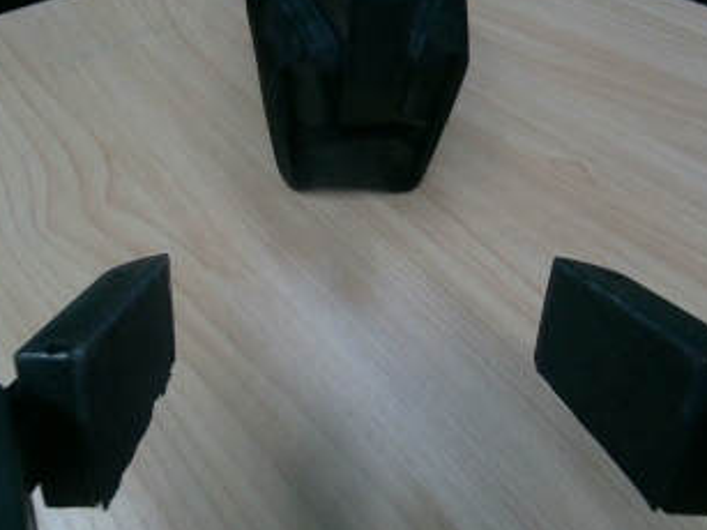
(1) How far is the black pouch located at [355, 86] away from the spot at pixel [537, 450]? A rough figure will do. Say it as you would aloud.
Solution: twelve centimetres
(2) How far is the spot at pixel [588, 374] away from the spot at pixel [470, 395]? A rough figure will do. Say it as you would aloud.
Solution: seven centimetres
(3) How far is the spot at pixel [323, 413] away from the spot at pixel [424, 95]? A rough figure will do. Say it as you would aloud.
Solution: eleven centimetres
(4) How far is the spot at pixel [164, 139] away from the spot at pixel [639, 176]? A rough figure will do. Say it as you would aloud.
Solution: twenty-one centimetres
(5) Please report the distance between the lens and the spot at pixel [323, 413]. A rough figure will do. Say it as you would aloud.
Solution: fifteen centimetres
